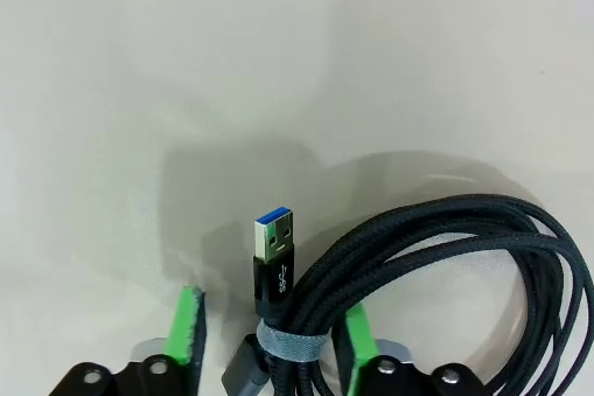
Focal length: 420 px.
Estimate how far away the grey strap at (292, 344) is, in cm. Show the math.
Physical size ≈ 2.2 cm
Endpoints: (257, 337), (321, 350)
Size in the image = √((321 − 257)² + (350 − 337)²) = 65 px
Distance = focal length × physical size ÷ size in the image = 420 × 2.2 ÷ 65 = 14.2 cm
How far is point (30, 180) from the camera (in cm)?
14.4
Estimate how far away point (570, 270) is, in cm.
14.3
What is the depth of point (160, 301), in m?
0.162
